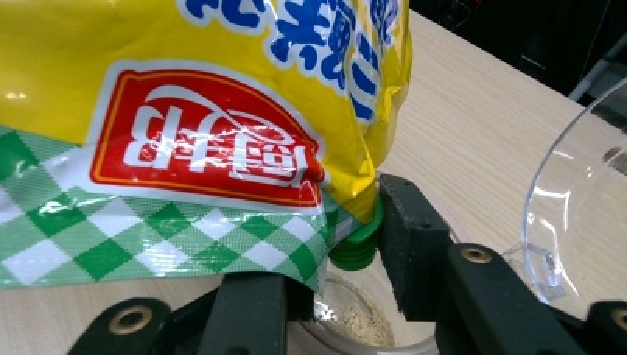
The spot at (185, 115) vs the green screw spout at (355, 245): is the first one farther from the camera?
No.
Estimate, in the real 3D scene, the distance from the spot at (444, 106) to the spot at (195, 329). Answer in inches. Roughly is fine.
14
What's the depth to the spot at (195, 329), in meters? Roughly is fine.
0.06
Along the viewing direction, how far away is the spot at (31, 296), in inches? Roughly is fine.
7
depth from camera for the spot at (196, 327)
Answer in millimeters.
64
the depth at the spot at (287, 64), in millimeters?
66
